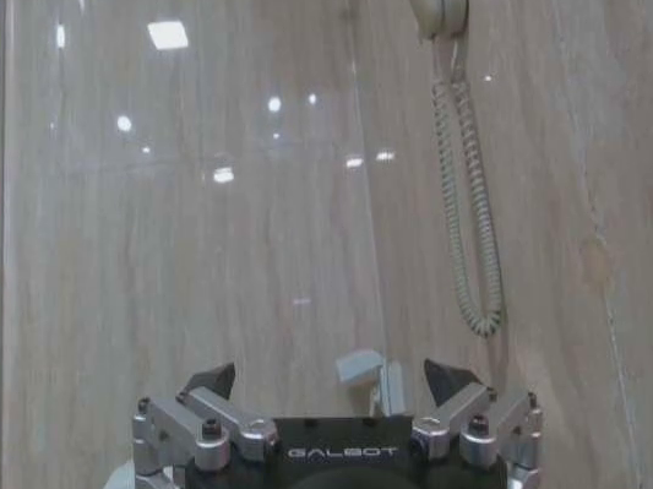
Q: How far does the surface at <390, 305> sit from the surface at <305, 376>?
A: 11.1 inches
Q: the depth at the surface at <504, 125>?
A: 17.6 inches
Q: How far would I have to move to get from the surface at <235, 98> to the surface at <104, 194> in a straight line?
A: 17.2 inches
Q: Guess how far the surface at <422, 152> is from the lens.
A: 28.1 inches
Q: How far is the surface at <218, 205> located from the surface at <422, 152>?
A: 26.0 inches
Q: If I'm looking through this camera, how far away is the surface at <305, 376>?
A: 43.5 inches
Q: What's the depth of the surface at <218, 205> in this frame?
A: 45.5 inches
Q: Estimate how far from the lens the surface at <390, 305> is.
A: 40.9 inches
